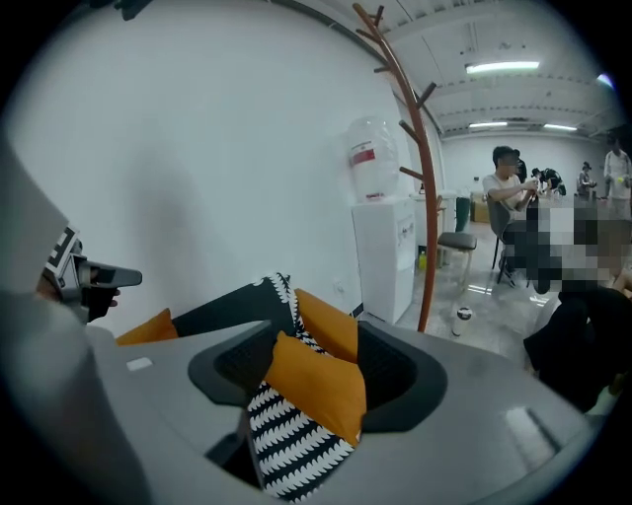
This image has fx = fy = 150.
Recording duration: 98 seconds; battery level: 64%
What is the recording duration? The recording duration is 98 seconds.
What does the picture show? A fisheye view of a white-walled room with orange and black-and-white patterned cushions in front, a wooden coat rack, a water dispenser, and several people in the background.
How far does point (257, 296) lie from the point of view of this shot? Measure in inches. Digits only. 20.9
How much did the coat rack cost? Can't tell from the photo.
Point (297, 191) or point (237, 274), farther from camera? point (297, 191)
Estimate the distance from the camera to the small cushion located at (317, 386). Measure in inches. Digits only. 11.0
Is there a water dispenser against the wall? Yes, a white water dispenser stands by the wall.
